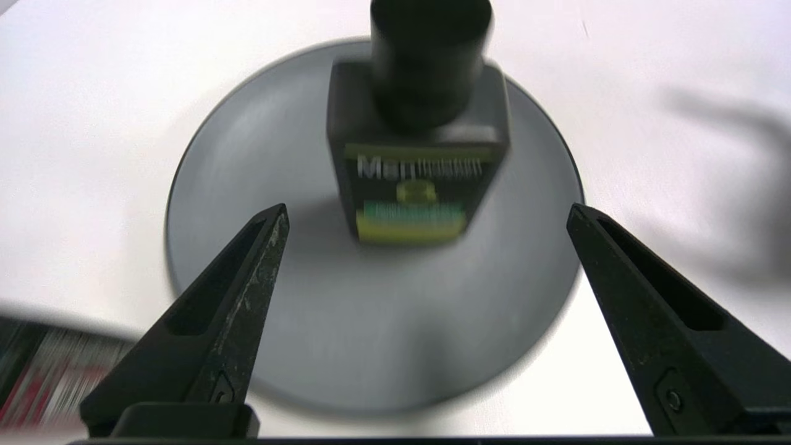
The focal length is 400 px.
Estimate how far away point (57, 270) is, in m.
0.231
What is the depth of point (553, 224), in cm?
22.6
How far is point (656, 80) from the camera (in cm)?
28.2
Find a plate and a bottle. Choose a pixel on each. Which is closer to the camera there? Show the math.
Plate: pixel (402, 323), depth: about 21.0 cm
Bottle: pixel (418, 133), depth: about 13.1 cm
Compare the depths: 13.1 < 21.0
Closer to the camera: bottle
